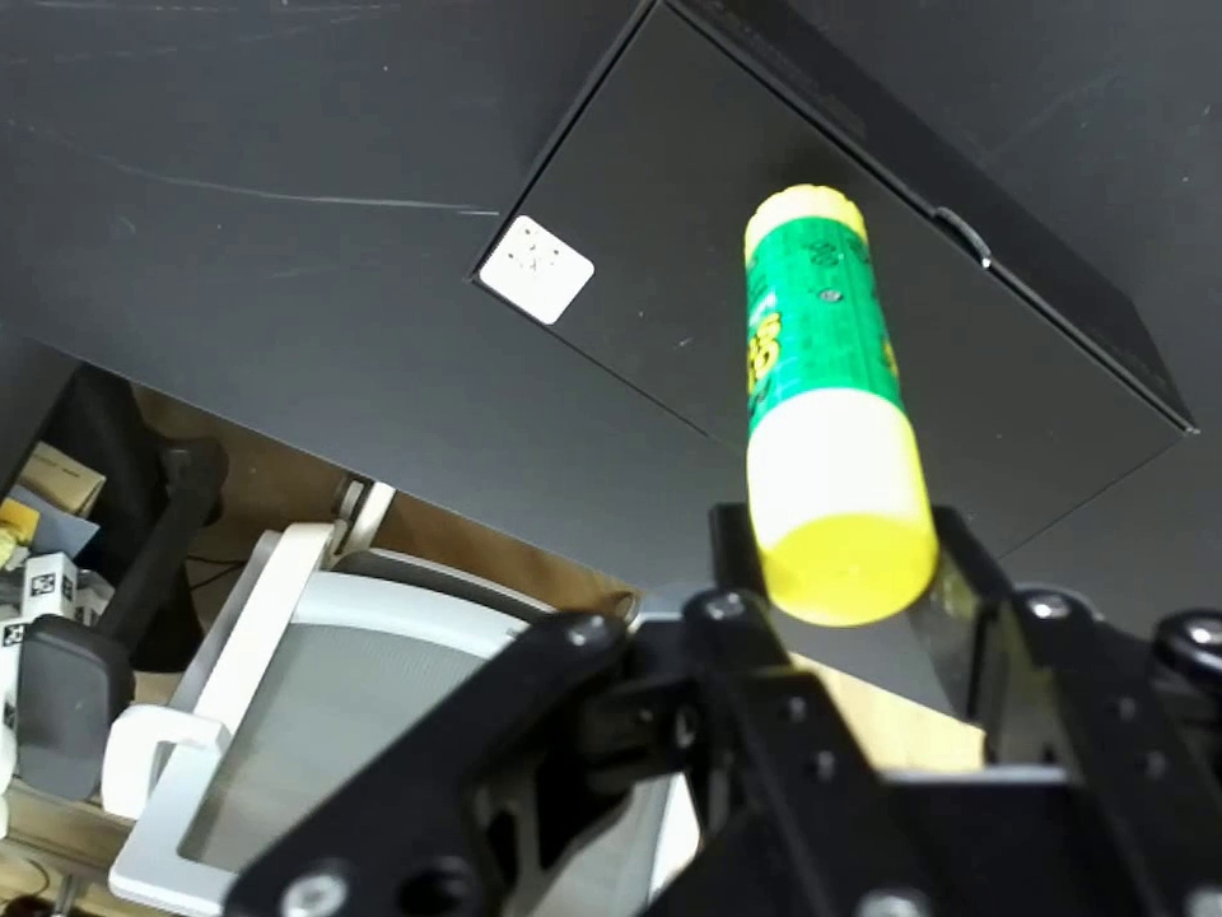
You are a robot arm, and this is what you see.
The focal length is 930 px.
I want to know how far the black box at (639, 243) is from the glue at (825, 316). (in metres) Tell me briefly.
The black box at (639, 243) and the glue at (825, 316) are 0.087 metres apart.
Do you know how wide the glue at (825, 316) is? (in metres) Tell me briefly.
The real width of the glue at (825, 316) is roughly 0.029 metres.
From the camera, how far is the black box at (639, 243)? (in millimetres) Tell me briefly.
The black box at (639, 243) lies at roughly 257 millimetres from the camera.
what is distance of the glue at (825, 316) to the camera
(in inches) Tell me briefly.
The distance between the lens and the glue at (825, 316) is 7.3 inches.
